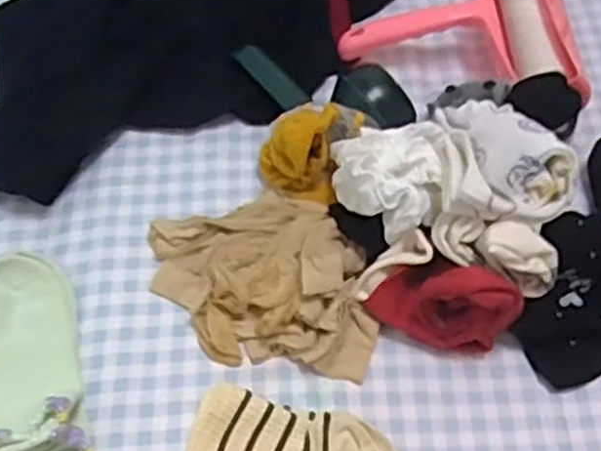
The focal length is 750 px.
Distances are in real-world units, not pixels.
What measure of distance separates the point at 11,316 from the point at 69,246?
72mm

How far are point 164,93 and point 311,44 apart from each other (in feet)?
0.455

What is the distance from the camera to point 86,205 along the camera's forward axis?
1.922 feet

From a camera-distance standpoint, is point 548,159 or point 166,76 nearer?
point 548,159

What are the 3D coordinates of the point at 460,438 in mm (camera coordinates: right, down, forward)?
(108, 144, 502)

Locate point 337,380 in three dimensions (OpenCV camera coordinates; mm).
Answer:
(25, 107, 514)

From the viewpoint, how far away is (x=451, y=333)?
52.1 centimetres

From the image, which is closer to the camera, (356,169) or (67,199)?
(356,169)

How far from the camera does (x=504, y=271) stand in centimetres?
49.3

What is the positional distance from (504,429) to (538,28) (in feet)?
1.119

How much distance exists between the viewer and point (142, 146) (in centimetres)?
62.1

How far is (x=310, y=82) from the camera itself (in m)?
0.654

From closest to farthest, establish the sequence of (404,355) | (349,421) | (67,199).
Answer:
(349,421), (404,355), (67,199)

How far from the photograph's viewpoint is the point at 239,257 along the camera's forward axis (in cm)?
54.0

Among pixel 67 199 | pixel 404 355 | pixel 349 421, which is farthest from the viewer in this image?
pixel 67 199

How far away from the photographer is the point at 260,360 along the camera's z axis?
0.522m

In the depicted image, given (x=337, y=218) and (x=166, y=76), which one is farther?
(x=166, y=76)

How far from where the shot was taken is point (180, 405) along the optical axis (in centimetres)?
50.0

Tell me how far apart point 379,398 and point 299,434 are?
0.208 ft

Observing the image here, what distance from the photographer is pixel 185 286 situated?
54.1 centimetres

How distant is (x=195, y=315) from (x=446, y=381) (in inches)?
7.18

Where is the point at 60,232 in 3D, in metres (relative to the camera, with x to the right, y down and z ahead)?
(-0.184, 0.006, 0.570)

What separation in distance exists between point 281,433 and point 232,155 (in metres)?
0.241
